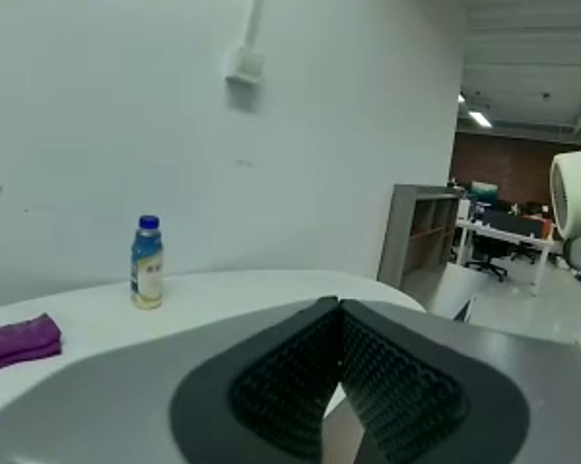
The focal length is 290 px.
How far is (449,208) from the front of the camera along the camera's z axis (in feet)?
6.432

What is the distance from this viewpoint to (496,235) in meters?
3.518

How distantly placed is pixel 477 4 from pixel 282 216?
252.9cm

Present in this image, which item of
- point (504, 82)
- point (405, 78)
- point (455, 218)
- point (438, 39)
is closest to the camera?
point (405, 78)

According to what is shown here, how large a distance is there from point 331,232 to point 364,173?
12.51 inches

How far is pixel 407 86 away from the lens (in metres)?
1.362

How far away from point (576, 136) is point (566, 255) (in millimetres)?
6931

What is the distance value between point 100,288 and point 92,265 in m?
0.058

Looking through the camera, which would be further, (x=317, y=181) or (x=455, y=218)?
(x=455, y=218)

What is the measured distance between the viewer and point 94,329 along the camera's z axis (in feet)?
1.791

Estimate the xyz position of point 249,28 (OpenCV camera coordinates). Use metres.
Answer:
(-0.133, -0.562, 0.697)

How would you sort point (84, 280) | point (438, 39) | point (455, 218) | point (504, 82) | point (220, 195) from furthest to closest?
1. point (504, 82)
2. point (455, 218)
3. point (438, 39)
4. point (220, 195)
5. point (84, 280)

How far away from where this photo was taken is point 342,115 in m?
1.081

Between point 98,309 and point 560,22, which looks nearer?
point 98,309

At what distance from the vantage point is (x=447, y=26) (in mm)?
1565

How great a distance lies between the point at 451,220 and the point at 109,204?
216.8 centimetres

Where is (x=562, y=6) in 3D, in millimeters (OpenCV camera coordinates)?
(2154, -1694, 1259)

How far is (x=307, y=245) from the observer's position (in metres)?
1.173

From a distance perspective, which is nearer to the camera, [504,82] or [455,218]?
[455,218]

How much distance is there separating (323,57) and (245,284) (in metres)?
0.805

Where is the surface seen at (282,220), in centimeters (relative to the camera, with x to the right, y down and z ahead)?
(-2.8, -4.0, 103.6)

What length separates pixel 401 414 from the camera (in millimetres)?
82

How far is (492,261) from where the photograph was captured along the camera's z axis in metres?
4.471
